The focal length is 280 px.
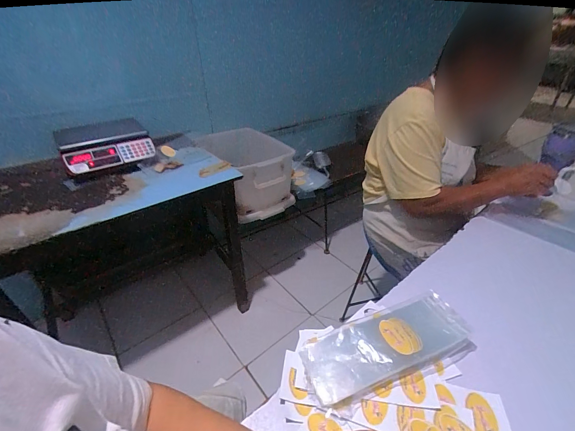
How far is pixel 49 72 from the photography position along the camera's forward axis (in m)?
1.044

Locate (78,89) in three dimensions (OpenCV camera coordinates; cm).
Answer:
(-84.1, -50.6, 113.4)

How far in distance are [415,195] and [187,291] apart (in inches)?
48.08

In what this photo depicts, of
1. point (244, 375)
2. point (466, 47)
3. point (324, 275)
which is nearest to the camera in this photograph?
point (466, 47)

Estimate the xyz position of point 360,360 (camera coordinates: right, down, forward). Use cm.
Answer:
(11.2, 22.4, 43.5)

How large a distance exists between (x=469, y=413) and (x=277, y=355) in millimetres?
982

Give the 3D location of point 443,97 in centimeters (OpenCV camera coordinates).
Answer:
(41.2, -31.0, 74.7)

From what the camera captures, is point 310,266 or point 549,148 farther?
point 310,266

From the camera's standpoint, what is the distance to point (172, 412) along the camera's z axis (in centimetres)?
31.2

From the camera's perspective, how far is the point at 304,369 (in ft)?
1.445

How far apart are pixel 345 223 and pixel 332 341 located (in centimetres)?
166.9

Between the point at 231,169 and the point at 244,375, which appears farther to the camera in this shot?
the point at 244,375

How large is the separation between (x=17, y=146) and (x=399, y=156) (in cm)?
130.7

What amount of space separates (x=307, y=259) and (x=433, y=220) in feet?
3.535

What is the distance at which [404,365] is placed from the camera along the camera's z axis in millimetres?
434

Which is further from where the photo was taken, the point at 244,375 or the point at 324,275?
the point at 324,275

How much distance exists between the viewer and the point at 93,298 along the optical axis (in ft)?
3.031

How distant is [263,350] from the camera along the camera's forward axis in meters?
1.296

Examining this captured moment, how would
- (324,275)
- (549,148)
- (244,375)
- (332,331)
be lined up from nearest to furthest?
(332,331)
(549,148)
(244,375)
(324,275)

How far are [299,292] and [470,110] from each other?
1.263 m

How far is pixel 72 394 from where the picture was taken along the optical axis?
0.201 meters

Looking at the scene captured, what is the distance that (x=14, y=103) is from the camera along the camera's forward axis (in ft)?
3.218

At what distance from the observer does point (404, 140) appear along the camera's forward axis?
800 millimetres
